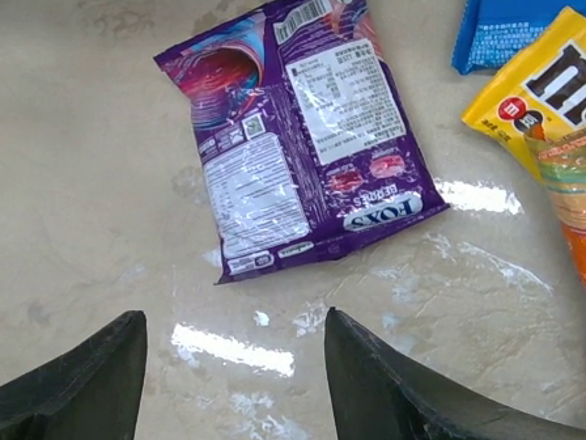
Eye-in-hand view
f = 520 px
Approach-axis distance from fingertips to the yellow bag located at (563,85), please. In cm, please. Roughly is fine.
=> about 14 centimetres
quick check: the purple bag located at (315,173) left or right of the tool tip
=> right
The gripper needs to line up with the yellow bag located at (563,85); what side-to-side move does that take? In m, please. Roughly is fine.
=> right by 0.16 metres
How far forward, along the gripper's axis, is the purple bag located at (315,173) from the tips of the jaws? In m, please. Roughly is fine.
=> about 0.14 metres
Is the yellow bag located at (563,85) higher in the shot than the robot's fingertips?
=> yes
